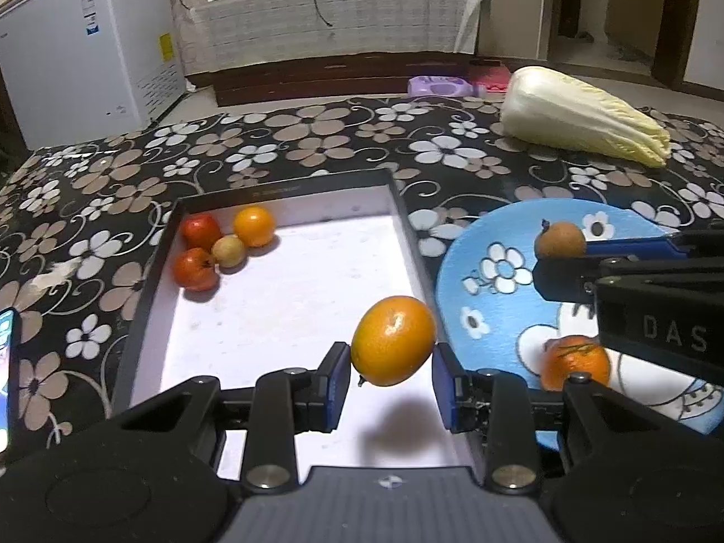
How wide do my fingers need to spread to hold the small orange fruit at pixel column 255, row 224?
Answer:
3.0 cm
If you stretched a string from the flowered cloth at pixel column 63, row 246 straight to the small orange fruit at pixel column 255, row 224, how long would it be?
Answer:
23.5 cm
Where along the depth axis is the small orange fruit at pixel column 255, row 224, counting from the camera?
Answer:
29.5 cm
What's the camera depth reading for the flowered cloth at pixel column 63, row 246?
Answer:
32.6 cm
